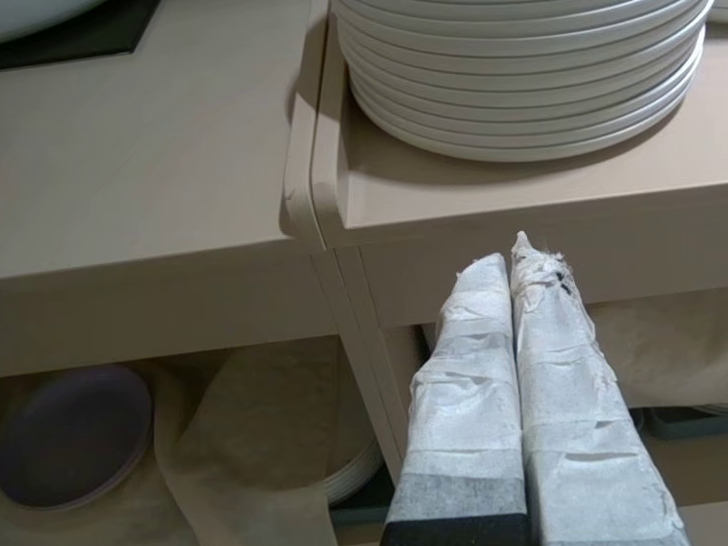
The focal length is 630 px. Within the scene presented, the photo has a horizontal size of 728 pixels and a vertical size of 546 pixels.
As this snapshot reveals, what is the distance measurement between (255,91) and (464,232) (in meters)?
0.22

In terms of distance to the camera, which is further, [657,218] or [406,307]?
[406,307]

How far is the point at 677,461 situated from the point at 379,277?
53.8cm

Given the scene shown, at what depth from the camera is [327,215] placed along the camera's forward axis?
0.36 m

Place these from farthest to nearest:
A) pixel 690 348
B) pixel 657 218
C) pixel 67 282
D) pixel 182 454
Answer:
pixel 182 454, pixel 690 348, pixel 67 282, pixel 657 218

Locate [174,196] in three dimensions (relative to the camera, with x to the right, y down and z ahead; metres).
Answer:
(-0.117, -0.048, 0.424)

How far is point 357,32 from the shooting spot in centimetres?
37.3

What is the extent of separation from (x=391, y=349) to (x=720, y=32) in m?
0.34

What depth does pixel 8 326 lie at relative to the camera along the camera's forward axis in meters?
0.42

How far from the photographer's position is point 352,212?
375 millimetres

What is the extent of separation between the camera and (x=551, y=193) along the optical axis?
13.78 inches

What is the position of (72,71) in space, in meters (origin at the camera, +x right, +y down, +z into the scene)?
(-0.241, -0.169, 0.579)

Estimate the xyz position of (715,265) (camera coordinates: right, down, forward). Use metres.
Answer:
(0.223, -0.005, 0.372)

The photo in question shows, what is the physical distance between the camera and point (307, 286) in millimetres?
398

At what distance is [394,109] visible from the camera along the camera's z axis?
0.39 metres

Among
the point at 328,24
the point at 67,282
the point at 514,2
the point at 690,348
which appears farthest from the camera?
the point at 690,348

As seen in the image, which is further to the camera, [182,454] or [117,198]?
[182,454]

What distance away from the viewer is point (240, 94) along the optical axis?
49.8 centimetres

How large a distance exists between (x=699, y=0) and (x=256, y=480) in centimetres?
63.9

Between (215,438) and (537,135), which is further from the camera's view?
(215,438)

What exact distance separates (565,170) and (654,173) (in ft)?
0.17

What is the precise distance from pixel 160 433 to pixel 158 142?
434 millimetres

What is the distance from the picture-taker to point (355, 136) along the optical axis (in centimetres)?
42.4
